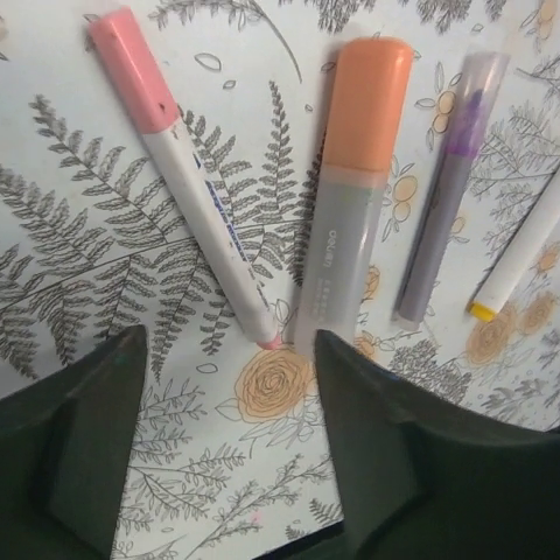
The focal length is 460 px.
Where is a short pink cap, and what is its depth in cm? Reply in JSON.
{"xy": [130, 63], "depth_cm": 12.1}
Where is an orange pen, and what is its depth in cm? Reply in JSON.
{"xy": [373, 67], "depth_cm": 14.3}
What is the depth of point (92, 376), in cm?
10.0
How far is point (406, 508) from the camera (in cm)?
7.0
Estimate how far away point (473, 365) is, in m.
0.27
